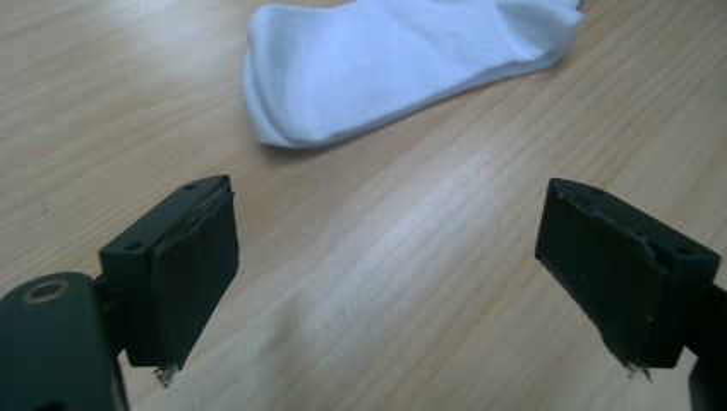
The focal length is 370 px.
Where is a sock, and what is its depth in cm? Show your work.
Location: (403, 64)
Opposite edges: (242, 78), (548, 65)
Apparent size = √((548 - 242)² + (78 - 65)²) = 306 px
True size ≈ 15.9 cm
Distance from the camera = focal length · true size / apparent size = 370 · 15.9 / 306 = 19.2 cm
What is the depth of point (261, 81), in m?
0.17
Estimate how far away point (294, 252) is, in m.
0.15
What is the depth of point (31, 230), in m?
0.15
